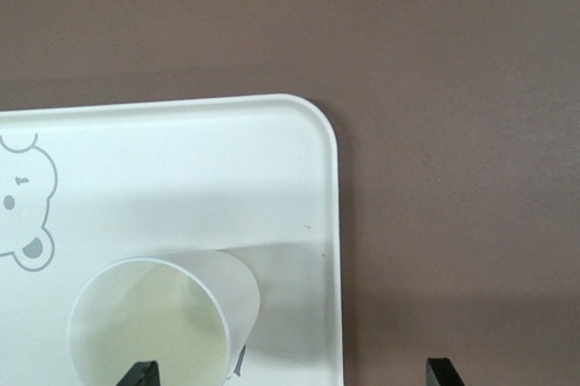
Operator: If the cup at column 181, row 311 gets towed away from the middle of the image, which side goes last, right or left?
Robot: right
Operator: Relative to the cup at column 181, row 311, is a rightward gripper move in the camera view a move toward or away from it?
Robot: away from
